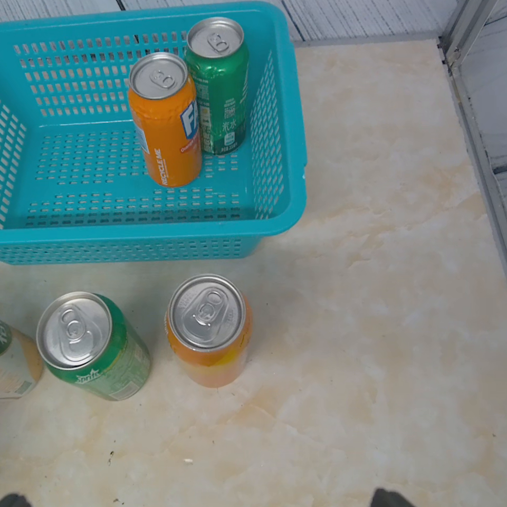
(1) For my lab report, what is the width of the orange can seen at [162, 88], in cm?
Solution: 6.1 centimeters
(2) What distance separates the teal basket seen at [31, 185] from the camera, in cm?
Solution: 43.2 centimeters
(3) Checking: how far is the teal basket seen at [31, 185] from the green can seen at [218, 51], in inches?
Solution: 10.2 inches
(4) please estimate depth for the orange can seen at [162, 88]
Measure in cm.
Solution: 31.5 centimeters
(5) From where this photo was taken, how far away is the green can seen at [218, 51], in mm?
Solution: 328 millimeters
